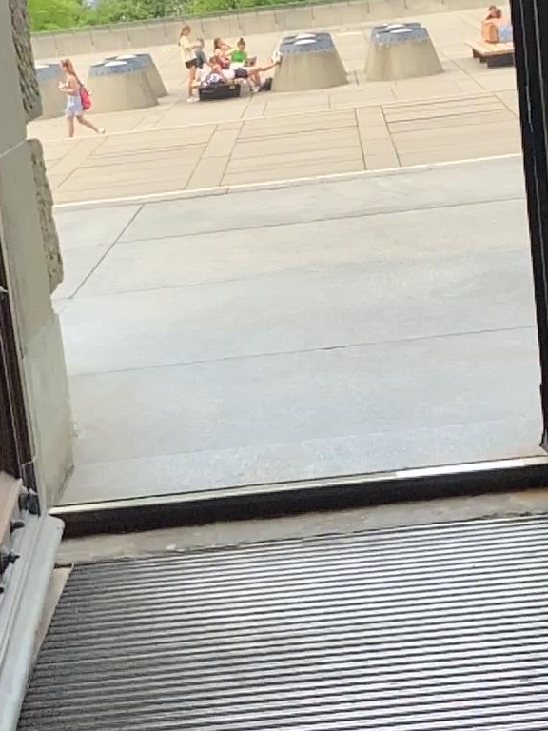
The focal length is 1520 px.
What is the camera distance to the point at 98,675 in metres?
3.18

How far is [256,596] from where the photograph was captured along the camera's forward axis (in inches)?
137

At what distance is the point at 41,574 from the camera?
3.66m

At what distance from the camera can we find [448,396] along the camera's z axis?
4.52 m

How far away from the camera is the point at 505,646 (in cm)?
310

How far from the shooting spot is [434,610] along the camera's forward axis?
10.8ft

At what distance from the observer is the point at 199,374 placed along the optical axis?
196 inches
